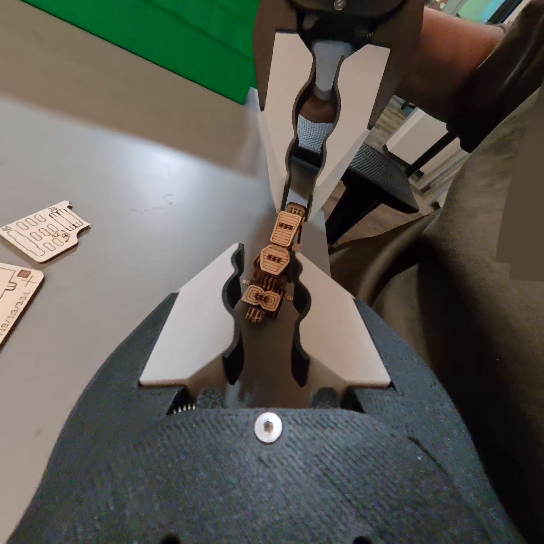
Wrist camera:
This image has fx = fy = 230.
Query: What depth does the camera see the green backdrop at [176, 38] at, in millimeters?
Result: roughly 240 mm
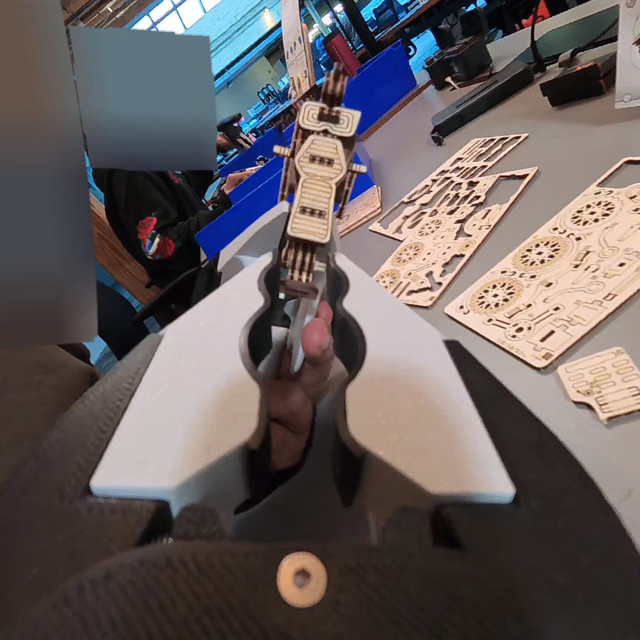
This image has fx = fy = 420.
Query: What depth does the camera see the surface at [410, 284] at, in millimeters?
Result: roughly 345 mm
